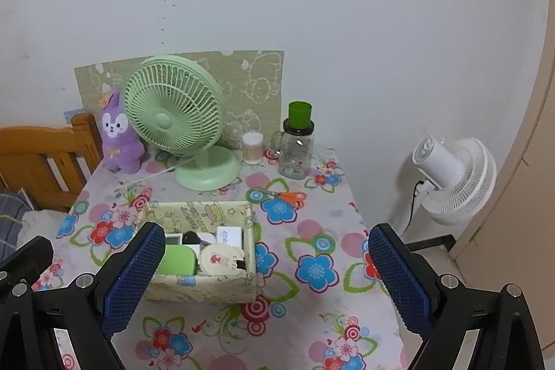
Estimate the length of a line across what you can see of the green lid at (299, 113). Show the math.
True span ≈ 6.3 cm
Endpoints: (299, 129), (300, 101)
Span in the image = √((300 − 299)² + (129 − 101)²) = 28 px
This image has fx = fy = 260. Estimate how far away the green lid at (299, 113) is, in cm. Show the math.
Distance = focal length × true span ÷ span in the image = 260 × 6.3 ÷ 28 = 58.5 cm
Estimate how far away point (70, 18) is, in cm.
49.4
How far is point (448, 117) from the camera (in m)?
0.746
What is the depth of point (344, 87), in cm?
67.9
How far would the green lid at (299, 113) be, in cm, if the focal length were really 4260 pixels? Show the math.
Distance = focal length × true span ÷ span in the image = 4260 × 6.3 ÷ 28 = 958.5 cm
